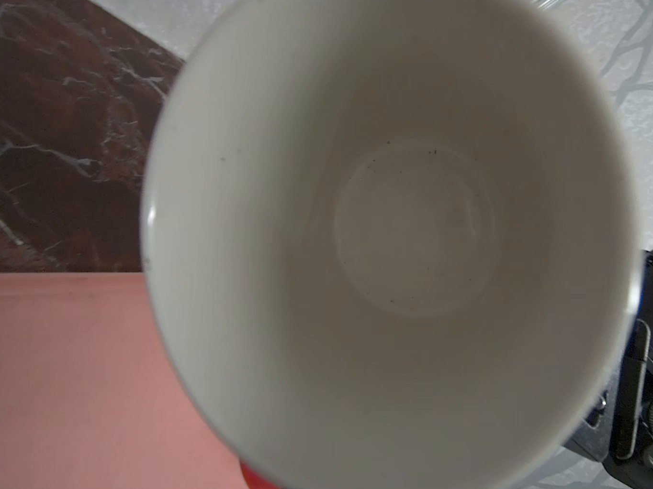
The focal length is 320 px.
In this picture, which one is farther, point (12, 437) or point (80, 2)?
point (80, 2)

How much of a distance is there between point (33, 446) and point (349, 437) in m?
0.231

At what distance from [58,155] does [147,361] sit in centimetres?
17.6

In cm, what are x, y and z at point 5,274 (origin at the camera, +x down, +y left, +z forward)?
(1.7, 19.7, 23.0)

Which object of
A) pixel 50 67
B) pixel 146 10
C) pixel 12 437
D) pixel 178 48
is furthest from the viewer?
pixel 178 48

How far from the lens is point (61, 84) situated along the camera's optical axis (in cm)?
32.9

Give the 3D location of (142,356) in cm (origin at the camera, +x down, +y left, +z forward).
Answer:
(8.2, 14.2, 27.7)

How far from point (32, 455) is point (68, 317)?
0.078 m

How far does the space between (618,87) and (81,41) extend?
0.867 meters

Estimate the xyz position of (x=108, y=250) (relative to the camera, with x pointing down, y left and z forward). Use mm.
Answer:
(4, 179, 297)

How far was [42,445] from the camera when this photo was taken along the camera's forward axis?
21.4 centimetres

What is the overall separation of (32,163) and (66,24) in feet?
0.584

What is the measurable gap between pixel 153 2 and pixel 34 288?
0.398 m

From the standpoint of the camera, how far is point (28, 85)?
0.304m

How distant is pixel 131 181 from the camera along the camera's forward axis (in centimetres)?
34.3

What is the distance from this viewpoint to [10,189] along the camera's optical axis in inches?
10.28

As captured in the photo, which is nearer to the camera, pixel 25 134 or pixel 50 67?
pixel 25 134

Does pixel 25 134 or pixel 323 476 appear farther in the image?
pixel 25 134

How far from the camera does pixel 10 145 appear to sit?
27.3 cm

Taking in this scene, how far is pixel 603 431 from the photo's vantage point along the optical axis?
13.1 cm

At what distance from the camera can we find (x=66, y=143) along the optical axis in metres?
0.308

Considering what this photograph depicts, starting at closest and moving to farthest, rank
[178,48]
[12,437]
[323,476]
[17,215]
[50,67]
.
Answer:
[323,476]
[12,437]
[17,215]
[50,67]
[178,48]

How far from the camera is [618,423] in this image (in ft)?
0.467
